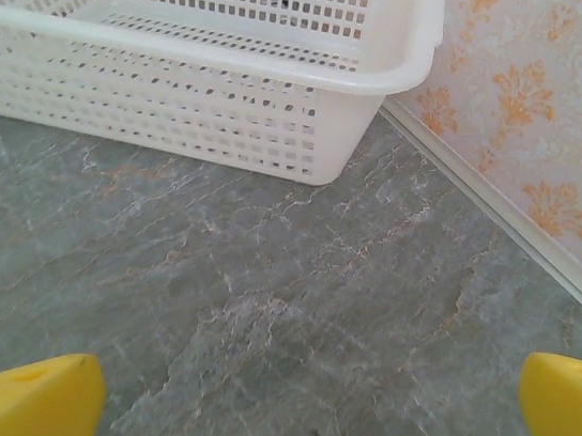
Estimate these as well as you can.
From where the camera stands, is the spot at pixel column 31, row 368 or the spot at pixel column 348, row 424 closer? -> the spot at pixel column 31, row 368
closest to cam between the spot at pixel column 154, row 282 and the spot at pixel column 480, row 117? -> the spot at pixel column 154, row 282
Checking: how far is the spot at pixel column 154, row 282 from the spot at pixel column 348, row 424? No need to be exact. Say it as you would aloud. -> twelve centimetres
How far is the spot at pixel column 464, row 300 from the spot at pixel column 480, row 117? No need to be exact. Say it as you would aloud. -> nineteen centimetres
What distance separates the spot at pixel column 123, row 406 from the camera? No need to be exact. Say it as you would aloud. -> nineteen centimetres
At what distance from the camera does the spot at pixel column 220, row 277 appear? No need to be exact. Say it as you would aloud. -> twenty-three centimetres
Using depth, how far is the spot at pixel column 31, row 368 from the spot at pixel column 220, row 277? No need to be exact. Say it as you would aloud. -> fifteen centimetres
How far off is the spot at pixel column 464, row 300 from whoever took this picture? No need to be exact. Say it as you would aloud. -> twenty-three centimetres
